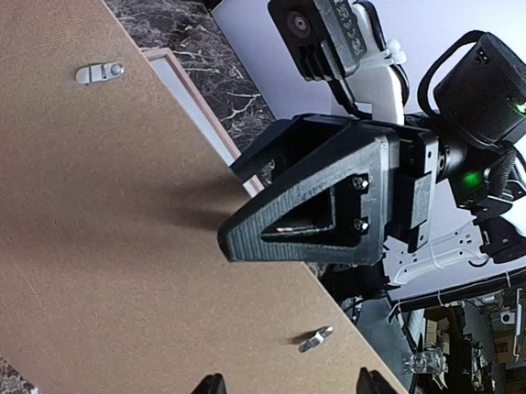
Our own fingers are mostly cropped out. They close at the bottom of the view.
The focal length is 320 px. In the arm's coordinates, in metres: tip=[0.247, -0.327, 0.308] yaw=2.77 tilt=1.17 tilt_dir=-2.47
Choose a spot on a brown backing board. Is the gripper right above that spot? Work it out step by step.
Brown backing board: at (125, 306)
Where the gripper would land: (128, 372)
Gap right in the picture ≈ -0.021 m
Gap up in the picture ≈ 0.037 m
Picture right, in the arm's axes = (cos(yaw), sin(yaw)) = (cos(2.77), sin(2.77)) = (-0.932, 0.363)
Picture up, in the arm's axes = (-sin(yaw), cos(yaw)) = (-0.363, -0.932)
Move = gap right × picture right + gap up × picture up = -0.021 × (-0.932, 0.363) + 0.037 × (-0.363, -0.932) = (0.006, -0.042) m
New position = tip + move = (0.247, -0.327) + (0.006, -0.042) = (0.253, -0.369) m
Length of the move = √(0.006² + (-0.042)²) = 0.042 m
Lined up (within 0.02 m)? 0.042 ≥ 0.02, so no
